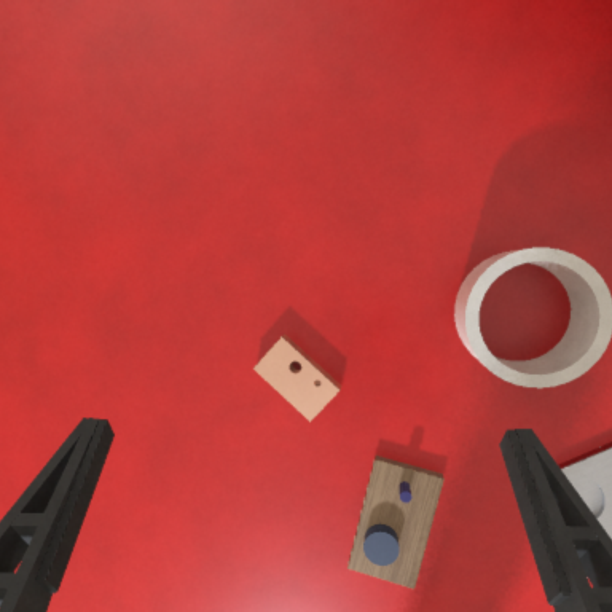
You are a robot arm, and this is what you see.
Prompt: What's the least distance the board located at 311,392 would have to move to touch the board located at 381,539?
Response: approx. 0.06 m

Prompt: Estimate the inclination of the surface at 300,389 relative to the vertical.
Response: approx. 90°

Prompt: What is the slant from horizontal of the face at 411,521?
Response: approx. 0°

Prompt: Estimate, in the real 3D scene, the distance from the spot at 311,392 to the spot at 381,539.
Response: approx. 0.13 m

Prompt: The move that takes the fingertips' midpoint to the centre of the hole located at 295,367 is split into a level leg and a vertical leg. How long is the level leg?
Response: approx. 0.06 m

